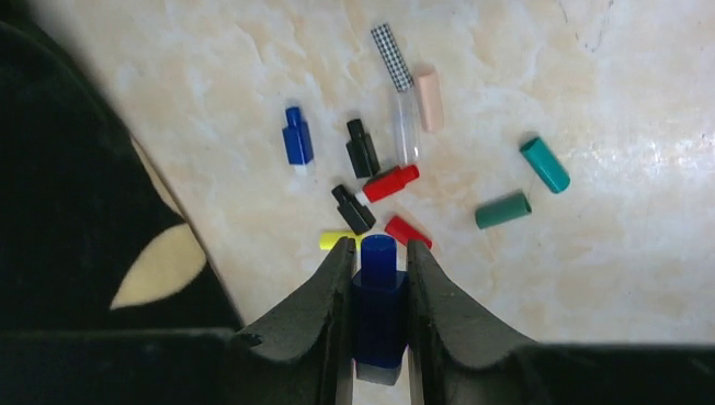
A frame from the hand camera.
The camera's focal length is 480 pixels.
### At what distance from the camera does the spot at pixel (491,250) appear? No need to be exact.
29 centimeters or so.

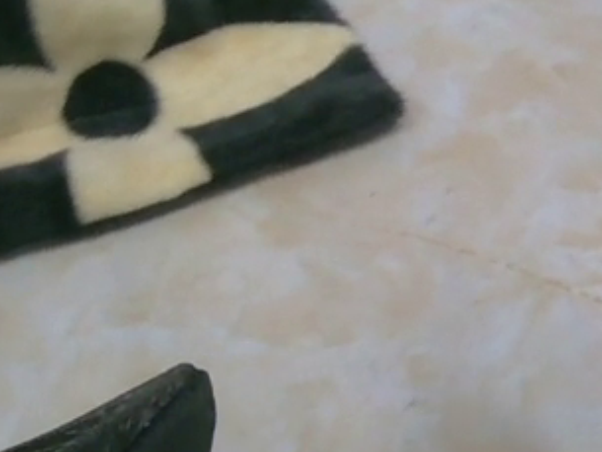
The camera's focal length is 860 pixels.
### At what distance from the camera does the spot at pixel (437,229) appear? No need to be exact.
26 centimeters or so.

